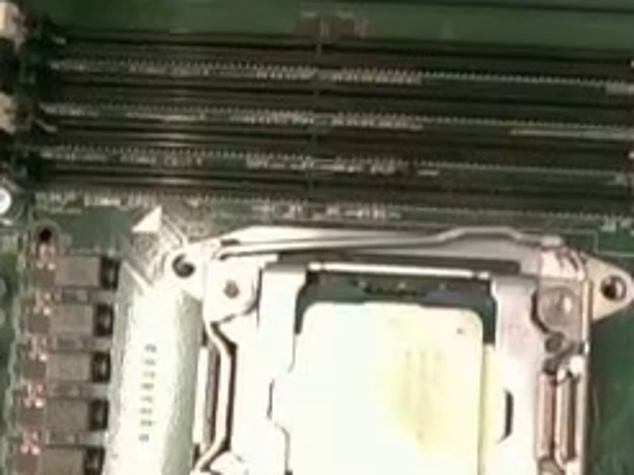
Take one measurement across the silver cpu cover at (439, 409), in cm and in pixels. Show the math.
Real size: about 8.2 cm
Edge pixels: (199, 403), (586, 414)
Size in pixels = sqrt((586 - 199)^2 + (414 - 403)^2) = 387 px
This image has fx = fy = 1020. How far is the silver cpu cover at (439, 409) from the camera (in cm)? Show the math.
Distance = focal length * real size / size in pixels = 1020 * 8.2 / 387 = 21.6 cm
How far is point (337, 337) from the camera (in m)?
0.215
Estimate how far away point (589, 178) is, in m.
0.225
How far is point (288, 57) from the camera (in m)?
0.226
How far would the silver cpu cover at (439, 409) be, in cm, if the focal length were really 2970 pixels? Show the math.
Distance = focal length * real size / size in pixels = 2970 * 8.2 / 387 = 62.9 cm
